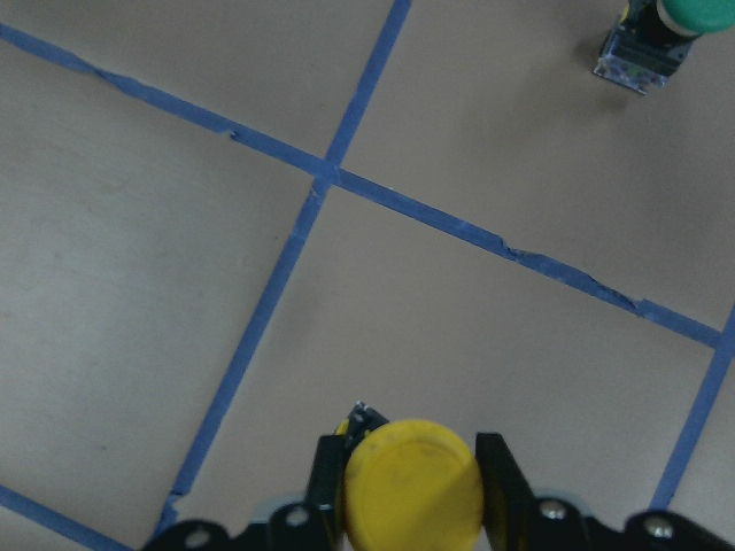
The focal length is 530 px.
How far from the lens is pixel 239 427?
0.29 metres

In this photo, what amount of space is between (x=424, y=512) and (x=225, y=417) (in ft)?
0.61

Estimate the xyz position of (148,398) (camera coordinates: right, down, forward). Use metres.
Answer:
(-0.123, 0.069, 0.297)

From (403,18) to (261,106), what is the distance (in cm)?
9.4

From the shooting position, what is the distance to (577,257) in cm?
29.1

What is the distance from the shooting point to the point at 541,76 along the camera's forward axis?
0.970 ft

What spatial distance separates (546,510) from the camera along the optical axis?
0.11 metres

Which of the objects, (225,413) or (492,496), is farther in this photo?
(225,413)

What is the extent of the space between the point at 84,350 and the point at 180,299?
0.203 feet

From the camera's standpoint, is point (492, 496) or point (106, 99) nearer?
point (492, 496)

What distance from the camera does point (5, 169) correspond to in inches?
12.01

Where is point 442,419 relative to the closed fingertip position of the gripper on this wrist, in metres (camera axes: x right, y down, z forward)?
(0.028, 0.021, 0.130)

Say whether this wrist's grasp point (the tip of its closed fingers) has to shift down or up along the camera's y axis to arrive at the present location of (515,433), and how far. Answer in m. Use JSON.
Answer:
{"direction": "down", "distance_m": 0.028}

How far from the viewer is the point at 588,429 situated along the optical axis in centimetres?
28.8

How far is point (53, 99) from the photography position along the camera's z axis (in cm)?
30.6

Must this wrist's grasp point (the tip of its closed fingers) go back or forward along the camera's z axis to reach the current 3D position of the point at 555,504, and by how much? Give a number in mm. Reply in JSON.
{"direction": "back", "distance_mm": 47}

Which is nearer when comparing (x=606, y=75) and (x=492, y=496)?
(x=492, y=496)

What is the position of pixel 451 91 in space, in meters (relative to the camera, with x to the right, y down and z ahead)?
(0.046, -0.103, 0.297)

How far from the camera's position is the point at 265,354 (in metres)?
0.30

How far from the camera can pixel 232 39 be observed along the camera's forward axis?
303 millimetres

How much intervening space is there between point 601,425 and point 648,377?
3.6 centimetres

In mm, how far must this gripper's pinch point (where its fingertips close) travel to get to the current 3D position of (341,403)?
136

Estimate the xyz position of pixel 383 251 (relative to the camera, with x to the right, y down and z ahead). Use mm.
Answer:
(7, -13, 295)

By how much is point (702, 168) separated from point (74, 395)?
36.9 cm

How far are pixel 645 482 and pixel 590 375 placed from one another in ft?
0.21
